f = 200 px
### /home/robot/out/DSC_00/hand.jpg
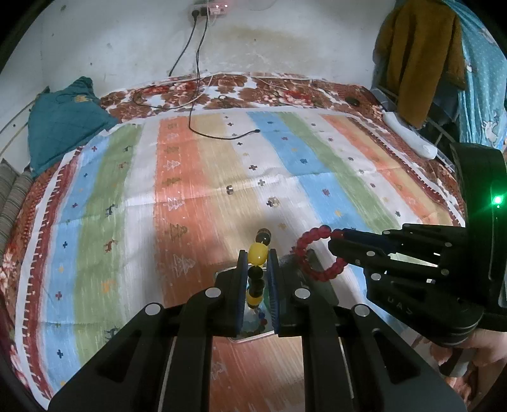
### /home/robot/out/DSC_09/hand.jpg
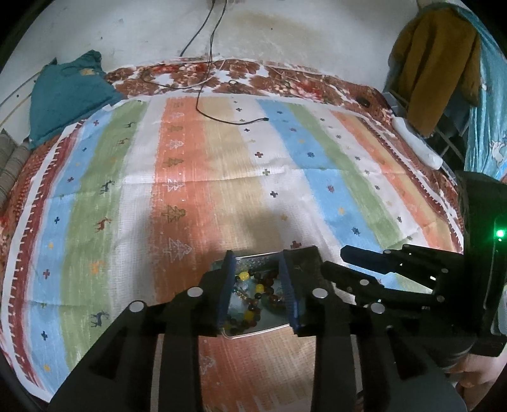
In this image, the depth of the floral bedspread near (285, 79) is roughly seven hundred ninety millimetres.
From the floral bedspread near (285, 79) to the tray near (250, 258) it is eight hundred ninety-six millimetres.
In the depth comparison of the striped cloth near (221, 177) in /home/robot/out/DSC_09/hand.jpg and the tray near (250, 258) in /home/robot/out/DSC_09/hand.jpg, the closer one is the tray.
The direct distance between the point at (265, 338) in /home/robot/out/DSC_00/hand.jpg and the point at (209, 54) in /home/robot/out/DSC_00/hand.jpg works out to one thousand one hundred twelve millimetres.
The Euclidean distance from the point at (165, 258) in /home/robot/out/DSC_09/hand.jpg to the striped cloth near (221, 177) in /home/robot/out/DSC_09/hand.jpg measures one hundred ninety-three millimetres.
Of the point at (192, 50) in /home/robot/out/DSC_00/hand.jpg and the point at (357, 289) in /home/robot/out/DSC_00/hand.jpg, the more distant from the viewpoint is the point at (192, 50) in /home/robot/out/DSC_00/hand.jpg.
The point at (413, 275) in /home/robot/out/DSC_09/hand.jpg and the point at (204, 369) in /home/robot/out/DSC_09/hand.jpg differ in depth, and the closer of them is the point at (413, 275) in /home/robot/out/DSC_09/hand.jpg.
